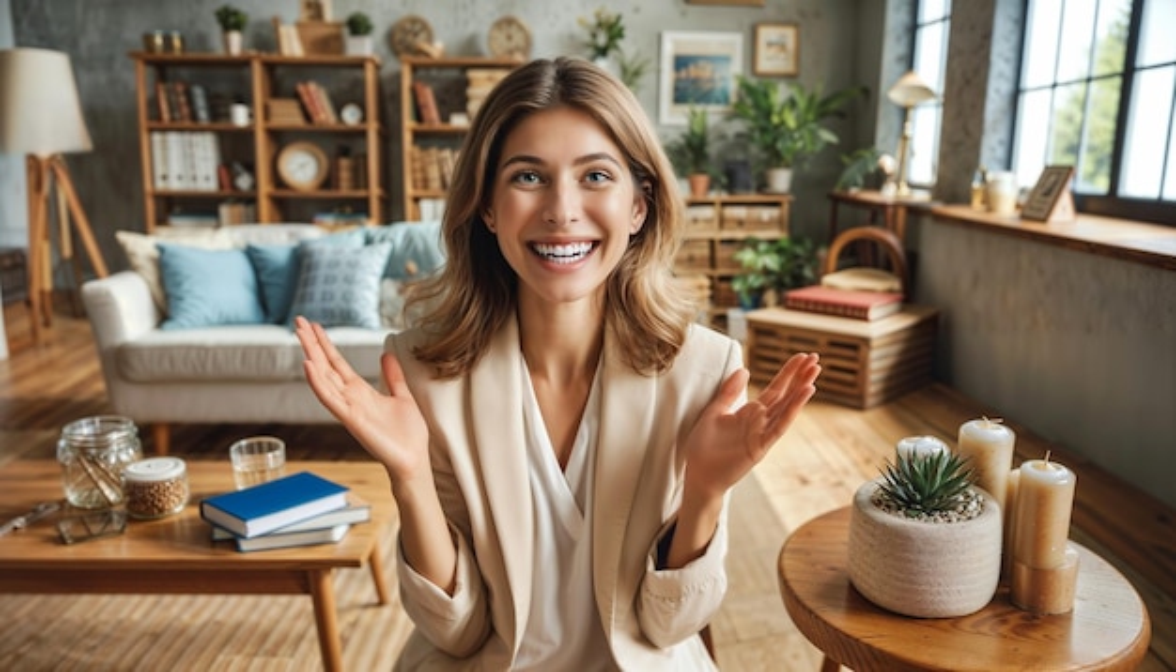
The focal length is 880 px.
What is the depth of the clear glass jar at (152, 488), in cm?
173.9
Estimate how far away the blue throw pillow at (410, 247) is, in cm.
343.8
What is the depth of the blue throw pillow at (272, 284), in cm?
336.5
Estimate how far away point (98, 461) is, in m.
1.81
